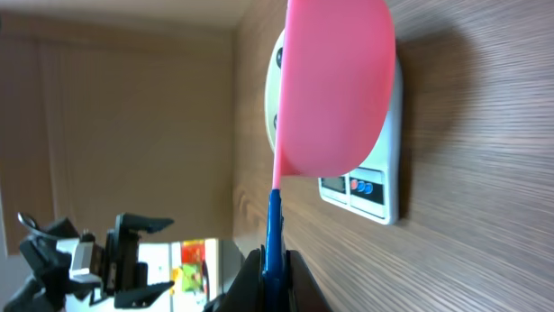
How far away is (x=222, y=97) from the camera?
107.4 cm

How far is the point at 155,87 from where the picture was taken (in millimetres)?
1000

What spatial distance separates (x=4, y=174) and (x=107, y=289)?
2.519 feet

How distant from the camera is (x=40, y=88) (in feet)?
2.947

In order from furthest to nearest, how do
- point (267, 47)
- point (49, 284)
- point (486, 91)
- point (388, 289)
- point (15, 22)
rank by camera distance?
point (15, 22) > point (267, 47) > point (49, 284) > point (388, 289) > point (486, 91)

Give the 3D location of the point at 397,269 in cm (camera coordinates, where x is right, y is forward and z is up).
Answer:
(13.7, 32.9, -12.8)

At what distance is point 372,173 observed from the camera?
1.087 ft

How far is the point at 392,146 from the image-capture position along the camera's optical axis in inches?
12.11

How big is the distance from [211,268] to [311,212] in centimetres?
214.7

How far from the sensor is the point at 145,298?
16.89 inches

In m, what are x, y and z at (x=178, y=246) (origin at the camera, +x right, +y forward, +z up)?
(-0.848, 2.515, -0.784)

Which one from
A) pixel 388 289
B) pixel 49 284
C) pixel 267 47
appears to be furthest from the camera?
pixel 267 47

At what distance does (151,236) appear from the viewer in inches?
40.86

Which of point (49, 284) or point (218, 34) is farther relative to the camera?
point (218, 34)

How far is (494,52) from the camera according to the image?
0.228 meters

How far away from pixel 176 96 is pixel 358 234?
33.11 inches

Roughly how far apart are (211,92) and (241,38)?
226mm

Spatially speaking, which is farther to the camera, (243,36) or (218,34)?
(218,34)

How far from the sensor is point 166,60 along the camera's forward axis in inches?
39.52

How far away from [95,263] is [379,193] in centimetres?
38.8

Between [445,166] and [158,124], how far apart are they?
3.080ft

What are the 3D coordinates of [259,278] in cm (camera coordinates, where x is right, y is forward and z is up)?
(-0.4, 7.3, -3.1)

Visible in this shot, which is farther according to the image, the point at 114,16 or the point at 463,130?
the point at 114,16
